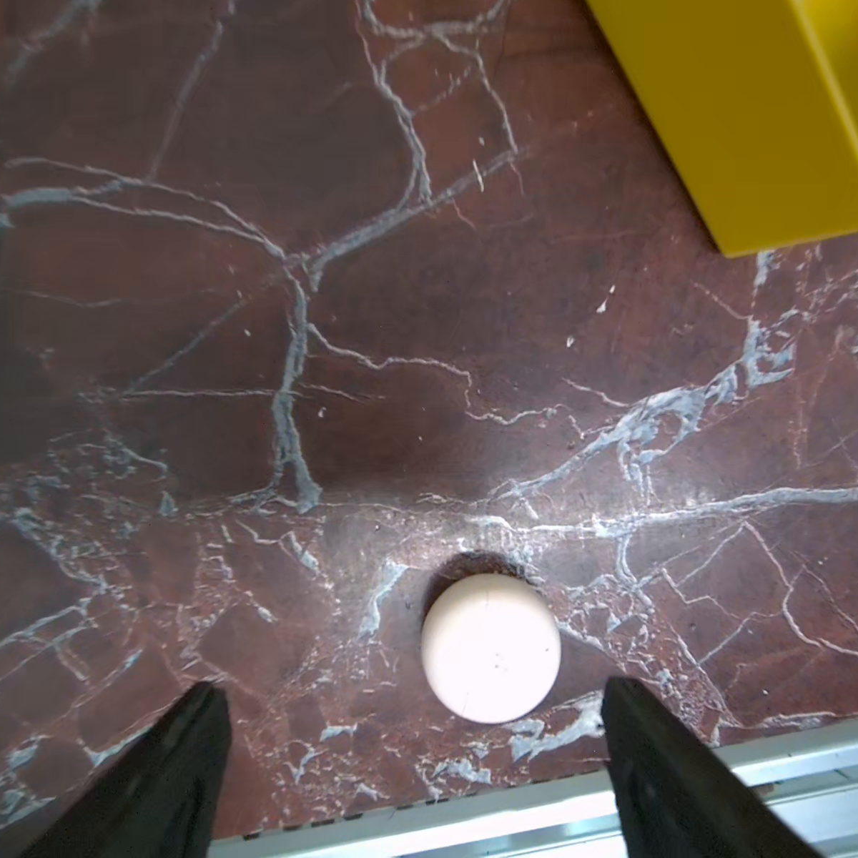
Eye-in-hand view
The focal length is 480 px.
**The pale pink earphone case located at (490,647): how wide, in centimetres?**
roughly 4.8 cm

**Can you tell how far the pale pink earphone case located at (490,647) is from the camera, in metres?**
roughly 0.163 m

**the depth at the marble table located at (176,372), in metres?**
roughly 0.168 m

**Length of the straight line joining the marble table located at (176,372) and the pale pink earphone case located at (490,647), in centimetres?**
roughly 14.1 cm

